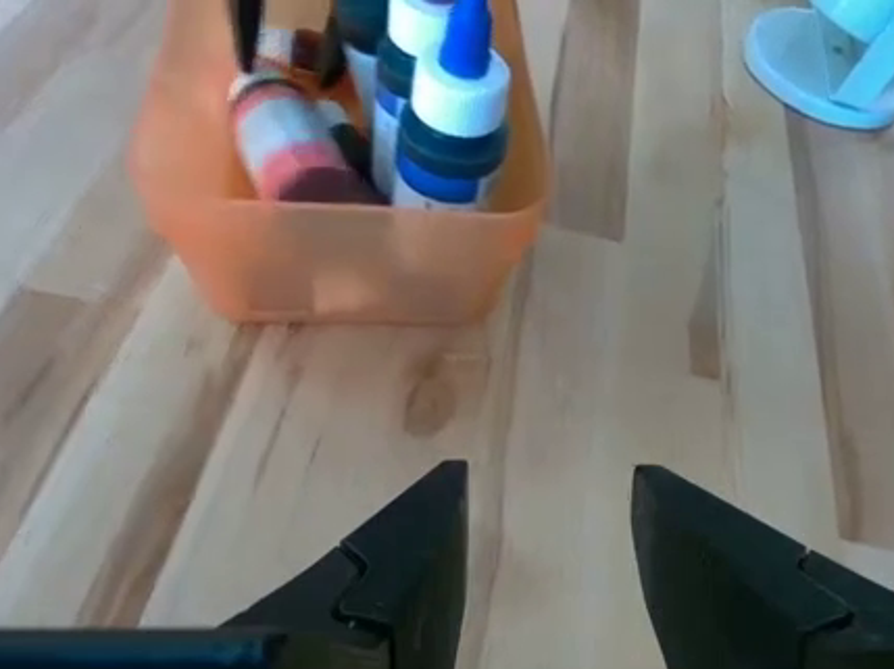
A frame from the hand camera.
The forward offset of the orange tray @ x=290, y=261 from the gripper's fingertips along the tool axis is 0.117 m.
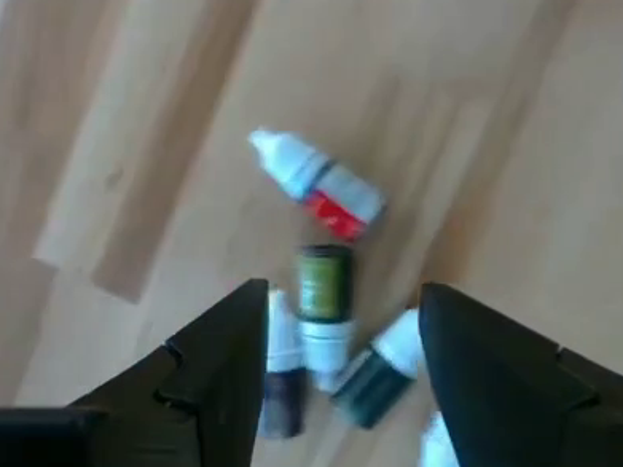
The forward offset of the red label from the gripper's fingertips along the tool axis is 0.056 m.
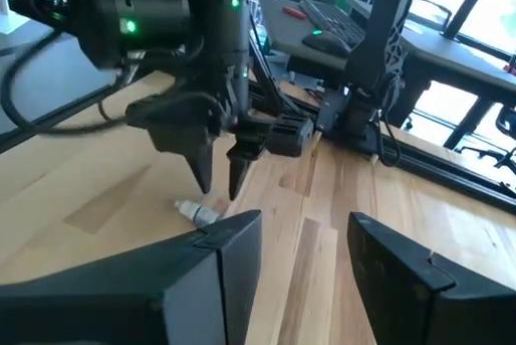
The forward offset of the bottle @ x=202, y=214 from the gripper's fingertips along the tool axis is 0.207 m.
